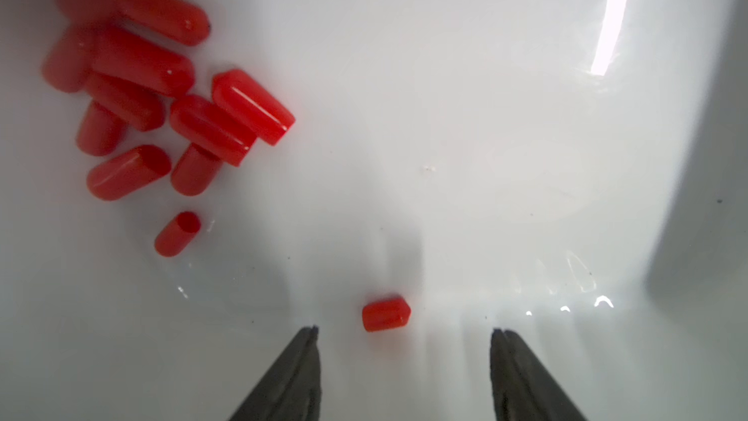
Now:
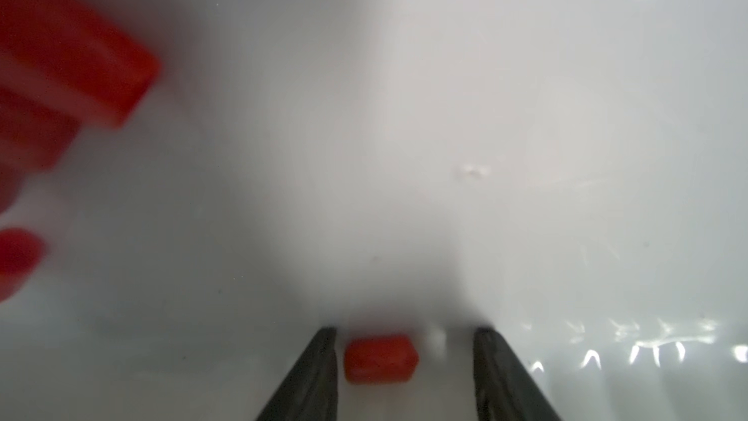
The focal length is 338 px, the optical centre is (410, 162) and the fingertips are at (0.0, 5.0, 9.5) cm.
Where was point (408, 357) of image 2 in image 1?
[405, 309]
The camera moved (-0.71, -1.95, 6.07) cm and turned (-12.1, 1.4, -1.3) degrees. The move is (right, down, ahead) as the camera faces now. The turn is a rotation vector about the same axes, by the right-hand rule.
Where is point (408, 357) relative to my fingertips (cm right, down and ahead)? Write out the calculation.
Same point in image 1: (405, 309)
Lens distortion: small
Without the rotation = (405, 309) rotated by (12.1, -1.4, 1.3) degrees = (395, 230)
Shift in y = 230 - 357 = -127 px
Pixels from centre = 230 - 162 = 68 px
Depth = (focal length · move down - pixels from centre · move ahead) / shift = (338 · (-1.95) - 68 · 6.07) / (-127) = (-659.1 - 412.76) / (-127) = -1071.86 / (-127) = 8.4 cm
Right of the camera ≈ 0.0 cm
Down from the camera ≈ 4.6 cm
From the fingertips = (right, down, depth) - fingertips = (0.0, 4.6, 8.4) - (0.0, 5.0, 9.5) = (0.0, -0.4, -1.1) cm
Between the fingers? yes
